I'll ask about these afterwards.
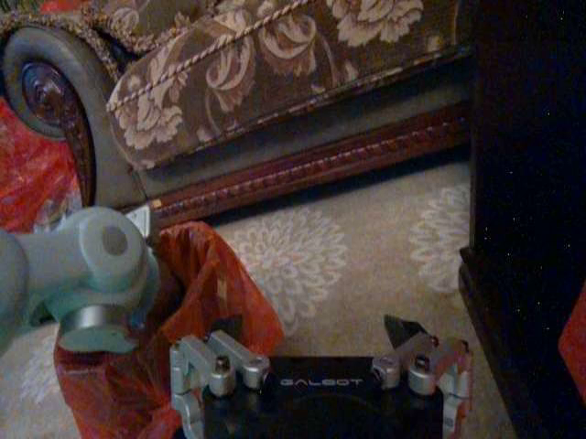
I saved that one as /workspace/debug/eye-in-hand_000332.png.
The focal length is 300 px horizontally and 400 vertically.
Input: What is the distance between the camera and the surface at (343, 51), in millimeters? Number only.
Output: 674
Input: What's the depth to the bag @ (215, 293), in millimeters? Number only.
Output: 405
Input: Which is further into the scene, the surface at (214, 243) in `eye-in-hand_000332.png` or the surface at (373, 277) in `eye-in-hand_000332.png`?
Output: surface at (373, 277) in `eye-in-hand_000332.png`
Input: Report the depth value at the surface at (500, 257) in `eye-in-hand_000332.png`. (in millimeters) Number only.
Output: 511
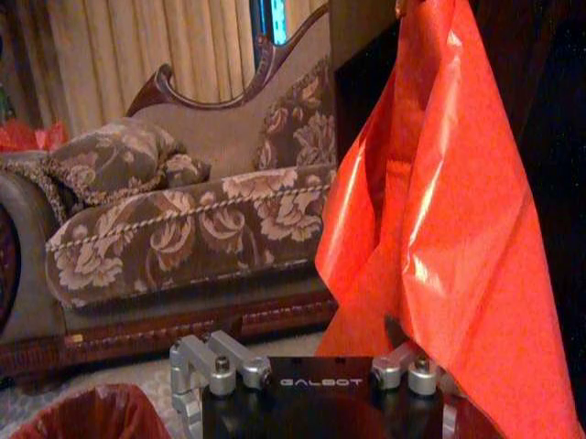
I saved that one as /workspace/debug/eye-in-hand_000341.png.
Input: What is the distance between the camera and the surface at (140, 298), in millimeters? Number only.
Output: 983
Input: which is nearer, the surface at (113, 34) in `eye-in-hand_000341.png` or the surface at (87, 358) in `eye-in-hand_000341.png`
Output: surface at (87, 358) in `eye-in-hand_000341.png`
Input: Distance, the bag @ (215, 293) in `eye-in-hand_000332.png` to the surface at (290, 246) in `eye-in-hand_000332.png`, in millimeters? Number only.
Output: 472
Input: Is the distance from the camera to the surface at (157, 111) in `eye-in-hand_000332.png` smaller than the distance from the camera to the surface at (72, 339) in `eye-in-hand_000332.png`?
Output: no
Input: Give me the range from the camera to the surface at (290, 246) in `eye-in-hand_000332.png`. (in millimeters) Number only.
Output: 867
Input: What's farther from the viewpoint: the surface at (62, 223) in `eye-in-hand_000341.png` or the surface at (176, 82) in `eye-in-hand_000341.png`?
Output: surface at (176, 82) in `eye-in-hand_000341.png`
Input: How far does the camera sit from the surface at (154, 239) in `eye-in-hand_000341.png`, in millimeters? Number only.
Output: 883
